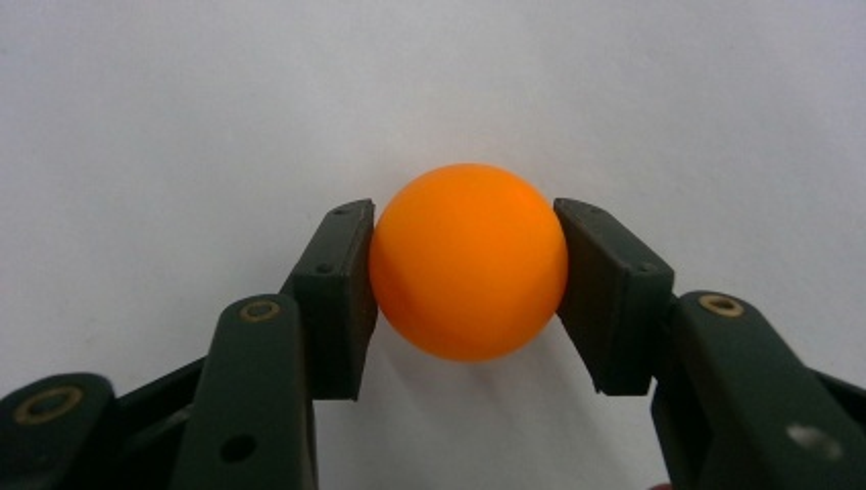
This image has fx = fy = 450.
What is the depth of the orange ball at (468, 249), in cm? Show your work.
Real span ≈ 4.1 cm
Opposite edges: (468, 164), (468, 360)
Apparent span = 360 − 164 = 196 px
Depth = focal length × real span ÷ apparent span = 450 × 4.1 ÷ 196 = 9.4 cm
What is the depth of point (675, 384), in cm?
7.1
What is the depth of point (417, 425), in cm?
11.7
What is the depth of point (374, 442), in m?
0.12
